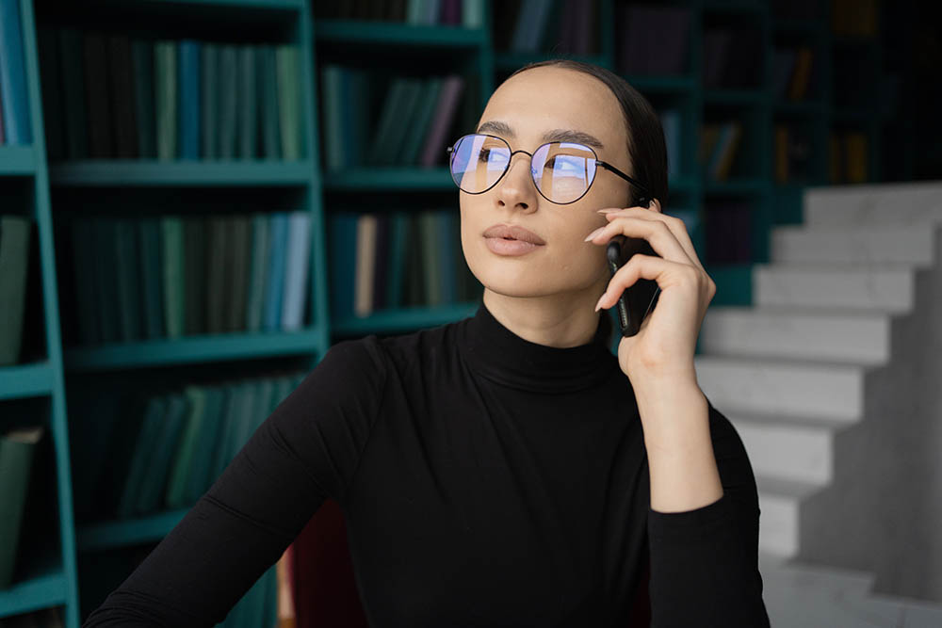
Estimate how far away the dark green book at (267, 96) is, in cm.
224.6
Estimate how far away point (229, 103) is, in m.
2.189
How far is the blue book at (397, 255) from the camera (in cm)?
252.0
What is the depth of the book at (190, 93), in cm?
213.7
